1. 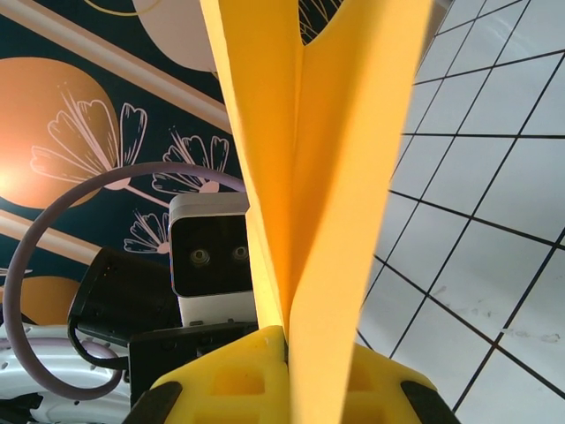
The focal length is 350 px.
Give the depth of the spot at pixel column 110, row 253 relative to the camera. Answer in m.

~0.229 m.

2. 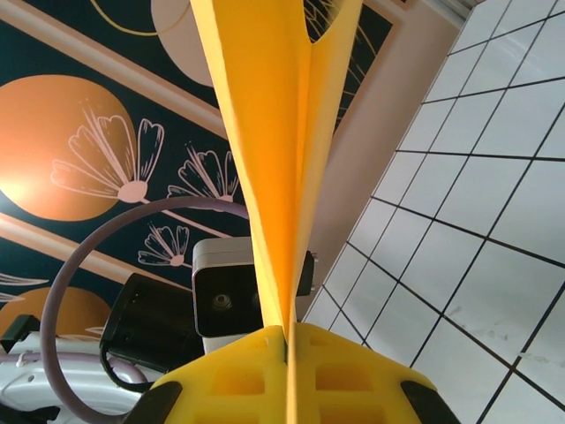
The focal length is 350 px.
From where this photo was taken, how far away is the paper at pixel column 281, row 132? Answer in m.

~0.079 m.

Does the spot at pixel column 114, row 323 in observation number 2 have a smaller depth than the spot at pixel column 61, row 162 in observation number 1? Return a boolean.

True

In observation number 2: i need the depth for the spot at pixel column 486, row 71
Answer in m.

~0.526 m.

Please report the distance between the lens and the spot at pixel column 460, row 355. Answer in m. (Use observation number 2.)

~0.355 m.

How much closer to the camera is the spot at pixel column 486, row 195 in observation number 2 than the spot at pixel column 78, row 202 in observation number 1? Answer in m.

0.223 m.

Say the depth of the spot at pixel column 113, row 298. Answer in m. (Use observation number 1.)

~0.213 m.

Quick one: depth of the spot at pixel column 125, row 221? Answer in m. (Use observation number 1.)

~0.667 m.

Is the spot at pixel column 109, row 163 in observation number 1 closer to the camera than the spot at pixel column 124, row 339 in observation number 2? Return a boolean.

False

